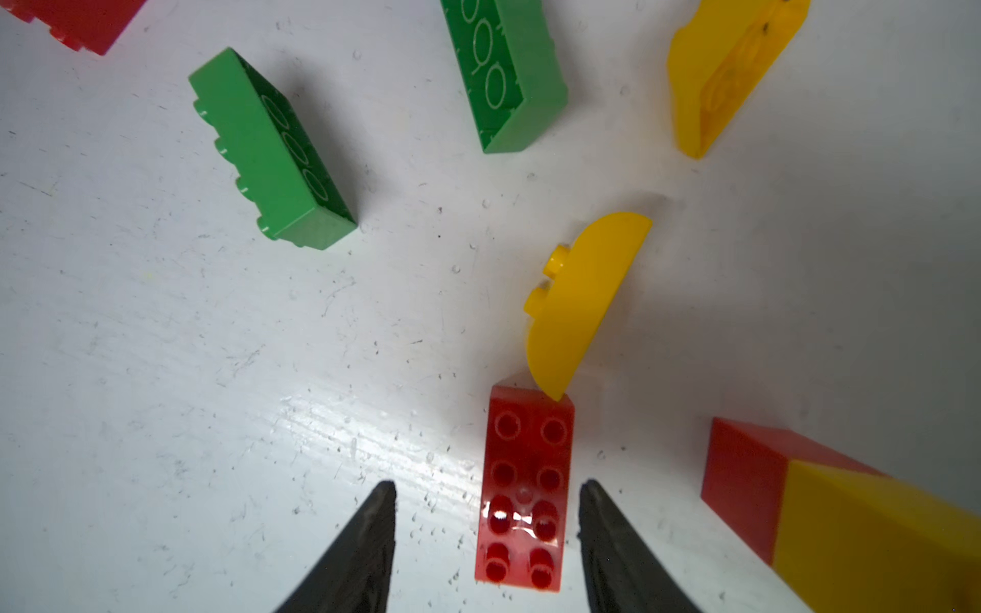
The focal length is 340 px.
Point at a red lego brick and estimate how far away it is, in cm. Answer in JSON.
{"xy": [529, 422], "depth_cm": 11.7}
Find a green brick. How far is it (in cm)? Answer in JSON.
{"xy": [498, 32], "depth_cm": 11.8}
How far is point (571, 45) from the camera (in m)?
0.144
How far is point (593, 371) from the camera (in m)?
0.143
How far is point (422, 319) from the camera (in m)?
0.148
